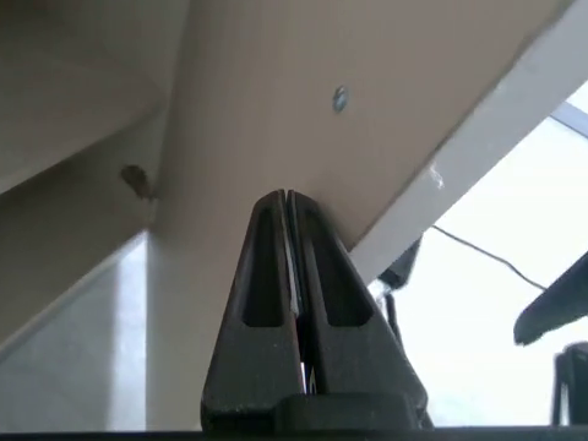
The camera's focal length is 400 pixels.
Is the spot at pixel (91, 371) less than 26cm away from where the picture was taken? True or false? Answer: False
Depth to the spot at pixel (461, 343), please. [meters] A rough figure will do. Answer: 1.01m or so.
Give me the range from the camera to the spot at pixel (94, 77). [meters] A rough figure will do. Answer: About 0.45m.
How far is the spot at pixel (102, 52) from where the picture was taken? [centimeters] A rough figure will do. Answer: I'd say 47cm.
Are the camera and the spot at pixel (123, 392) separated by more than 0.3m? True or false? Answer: True
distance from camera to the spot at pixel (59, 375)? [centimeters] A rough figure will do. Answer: It's about 61cm away.
